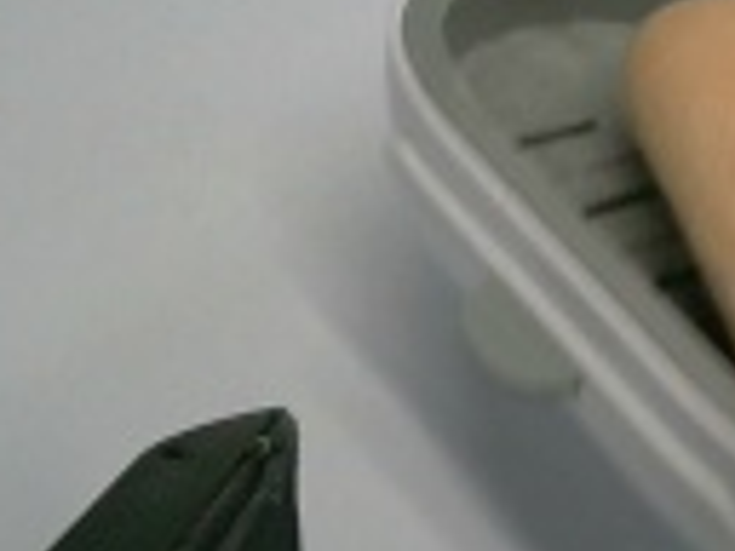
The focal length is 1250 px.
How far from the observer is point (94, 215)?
0.819ft

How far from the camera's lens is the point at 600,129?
0.196 meters

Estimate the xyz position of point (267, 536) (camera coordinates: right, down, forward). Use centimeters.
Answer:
(-0.7, 1.8, 8.6)

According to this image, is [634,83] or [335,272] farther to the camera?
[335,272]

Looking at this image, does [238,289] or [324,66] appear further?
[324,66]

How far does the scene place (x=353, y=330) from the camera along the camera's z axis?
8.92 inches

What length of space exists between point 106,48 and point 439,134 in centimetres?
11.4

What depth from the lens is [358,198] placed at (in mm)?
243

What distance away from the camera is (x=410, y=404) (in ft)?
0.708

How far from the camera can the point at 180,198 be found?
249 mm

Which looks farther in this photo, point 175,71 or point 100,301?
point 175,71

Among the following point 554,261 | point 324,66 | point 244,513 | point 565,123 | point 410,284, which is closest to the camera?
point 244,513

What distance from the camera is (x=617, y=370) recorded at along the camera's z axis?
165 millimetres

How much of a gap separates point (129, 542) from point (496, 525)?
0.422 ft

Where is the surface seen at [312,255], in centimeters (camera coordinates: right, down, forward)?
(-0.9, -0.3, 23.7)

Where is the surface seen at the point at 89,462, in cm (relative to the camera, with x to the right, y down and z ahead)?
(-4.6, 3.2, 22.0)

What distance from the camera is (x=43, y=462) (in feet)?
0.727

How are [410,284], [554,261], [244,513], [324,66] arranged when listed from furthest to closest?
[324,66] → [410,284] → [554,261] → [244,513]

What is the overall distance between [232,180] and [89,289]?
34 mm

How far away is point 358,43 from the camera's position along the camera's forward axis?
0.871ft

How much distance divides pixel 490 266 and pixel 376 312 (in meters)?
0.052
